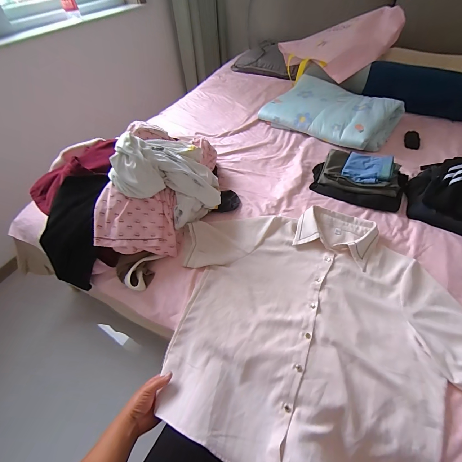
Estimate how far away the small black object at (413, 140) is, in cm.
107.0
